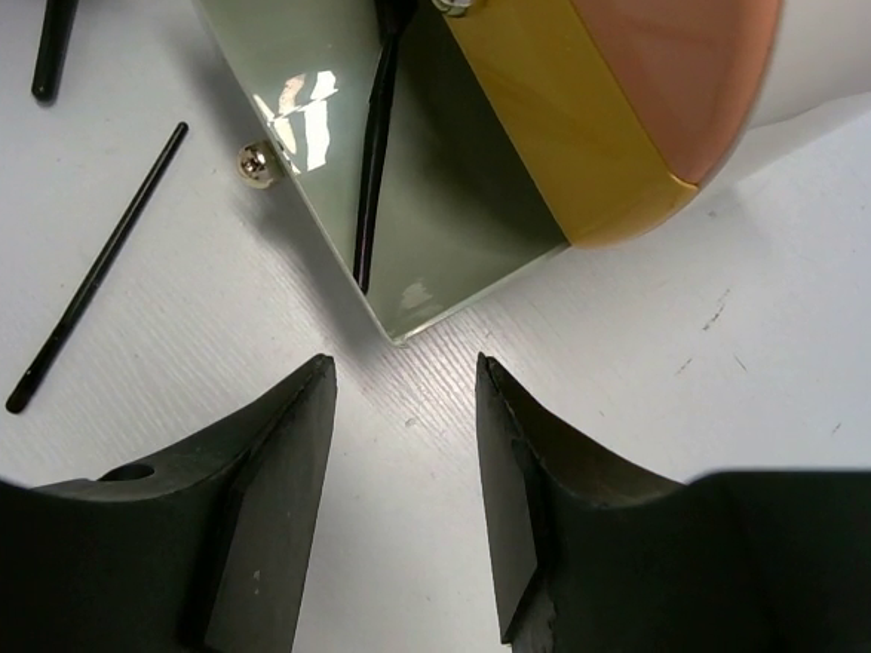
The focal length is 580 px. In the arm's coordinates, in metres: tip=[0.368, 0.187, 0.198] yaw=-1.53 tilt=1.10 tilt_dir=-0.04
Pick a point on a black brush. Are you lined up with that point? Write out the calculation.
Black brush: pixel (396, 3)
Spot straight below the gripper: (365, 399)
Error right in the picture: about 0.007 m
Error up in the picture: about 0.212 m
Picture right, in the arm's axes = (cos(yaw), sin(yaw)) = (cos(-1.53), sin(-1.53)) = (0.041, -0.999)
Picture up, in the arm's axes = (-sin(yaw), cos(yaw)) = (0.999, 0.041)
Move = error right * picture right + error up * picture up = 0.007 * (0.041, -0.999) + 0.212 * (0.999, 0.041) = (0.212, 0.002) m
New position = tip + move = (0.368, 0.187) + (0.212, 0.002) = (0.580, 0.189) m
Distance to move = sqrt(0.212^2 + 0.002^2) = 0.212 m
Lined up (within 0.02 m)? 0.212 >= 0.02, so no
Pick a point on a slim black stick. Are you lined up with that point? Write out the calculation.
Slim black stick: pixel (31, 379)
Spot straight below the gripper: (365, 399)
Error right in the picture: about -0.172 m
Error up in the picture: about 0.007 m
Picture right, in the arm's axes = (cos(yaw), sin(yaw)) = (cos(-1.53), sin(-1.53)) = (0.041, -0.999)
Picture up, in the arm's axes = (-sin(yaw), cos(yaw)) = (0.999, 0.041)
Move = error right * picture right + error up * picture up = -0.172 * (0.041, -0.999) + 0.007 * (0.999, 0.041) = (0.000, 0.172) m
New position = tip + move = (0.368, 0.187) + (0.000, 0.172) = (0.368, 0.359) m
Distance to move = sqrt(0.000^2 + 0.172^2) = 0.172 m
Lined up (within 0.02 m)? 0.172 >= 0.02, so no
